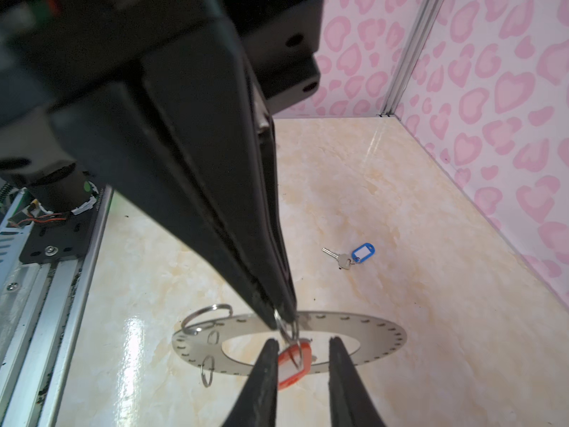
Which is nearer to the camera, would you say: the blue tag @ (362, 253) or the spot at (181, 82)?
the spot at (181, 82)

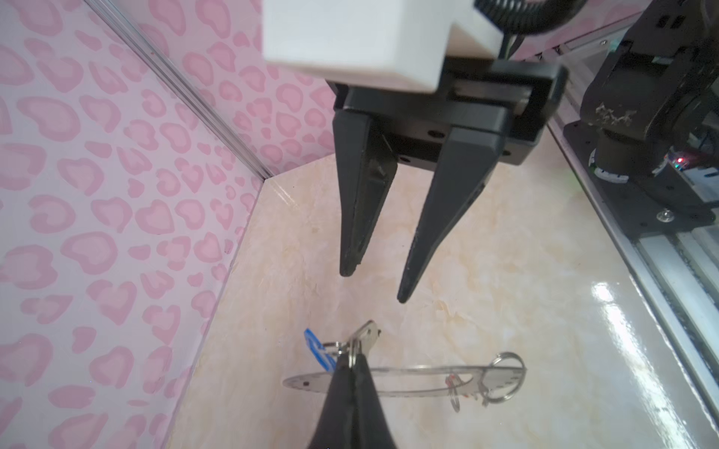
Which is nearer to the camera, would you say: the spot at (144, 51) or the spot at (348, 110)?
the spot at (348, 110)

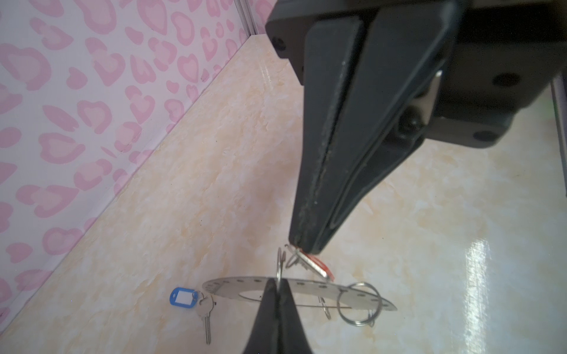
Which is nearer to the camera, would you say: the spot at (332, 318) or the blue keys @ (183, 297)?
the spot at (332, 318)

